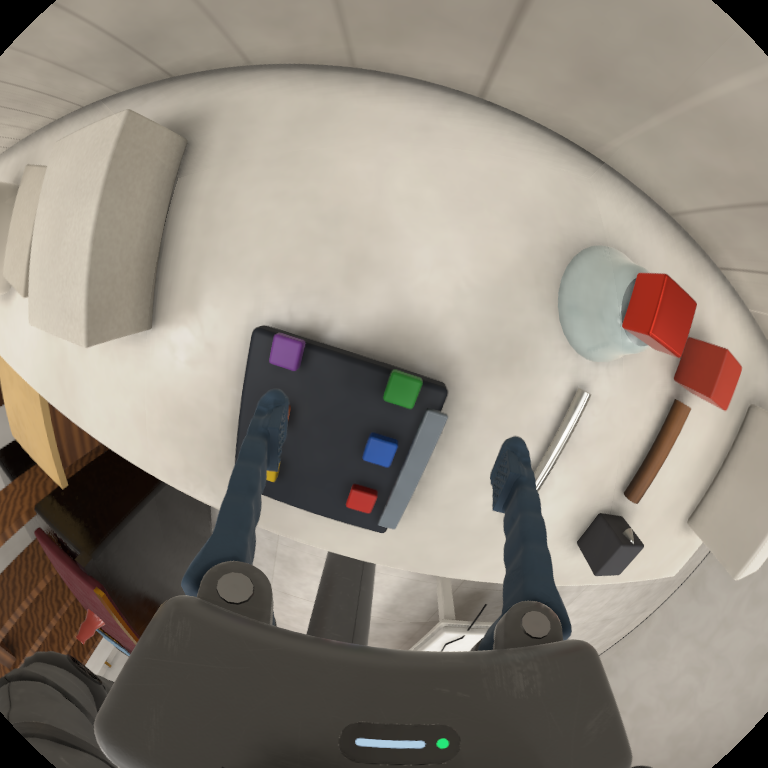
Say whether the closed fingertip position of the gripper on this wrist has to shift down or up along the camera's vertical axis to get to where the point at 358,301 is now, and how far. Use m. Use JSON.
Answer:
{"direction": "up", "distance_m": 0.103}

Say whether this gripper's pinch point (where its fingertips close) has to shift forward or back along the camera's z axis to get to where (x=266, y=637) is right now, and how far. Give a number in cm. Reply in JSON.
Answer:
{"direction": "back", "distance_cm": 13.5}

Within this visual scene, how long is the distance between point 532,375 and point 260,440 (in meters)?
0.245

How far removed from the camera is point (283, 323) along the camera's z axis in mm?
265

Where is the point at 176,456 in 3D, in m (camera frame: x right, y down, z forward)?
(-0.269, 0.094, 0.323)

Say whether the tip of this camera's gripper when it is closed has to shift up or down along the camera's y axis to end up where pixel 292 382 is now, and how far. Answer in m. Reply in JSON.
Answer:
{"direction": "up", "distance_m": 0.033}

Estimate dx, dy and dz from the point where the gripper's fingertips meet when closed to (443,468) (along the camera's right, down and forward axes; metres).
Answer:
(0.056, 0.056, 0.129)

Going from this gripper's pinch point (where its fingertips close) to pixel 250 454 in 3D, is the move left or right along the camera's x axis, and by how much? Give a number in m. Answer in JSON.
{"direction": "left", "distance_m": 0.060}

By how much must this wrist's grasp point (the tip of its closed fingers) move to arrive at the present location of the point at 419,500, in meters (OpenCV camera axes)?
(0.033, 0.097, 0.143)

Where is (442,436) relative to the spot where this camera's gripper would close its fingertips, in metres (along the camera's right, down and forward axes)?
(0.051, 0.020, 0.118)

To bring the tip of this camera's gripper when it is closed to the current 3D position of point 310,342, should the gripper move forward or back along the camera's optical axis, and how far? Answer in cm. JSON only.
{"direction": "forward", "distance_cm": 7.8}

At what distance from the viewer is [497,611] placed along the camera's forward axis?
1.762 meters

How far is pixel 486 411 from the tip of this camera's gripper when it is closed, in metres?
0.142

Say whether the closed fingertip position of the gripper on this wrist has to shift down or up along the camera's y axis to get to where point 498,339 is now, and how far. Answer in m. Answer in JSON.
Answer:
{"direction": "up", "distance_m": 0.072}

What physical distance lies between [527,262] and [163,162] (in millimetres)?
369

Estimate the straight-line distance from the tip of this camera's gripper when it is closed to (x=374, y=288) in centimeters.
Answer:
13.8

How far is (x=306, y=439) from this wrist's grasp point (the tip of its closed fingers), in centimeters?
12.7

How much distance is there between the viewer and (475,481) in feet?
1.006

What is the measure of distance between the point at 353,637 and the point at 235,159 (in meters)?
0.839

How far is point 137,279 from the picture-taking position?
0.736ft
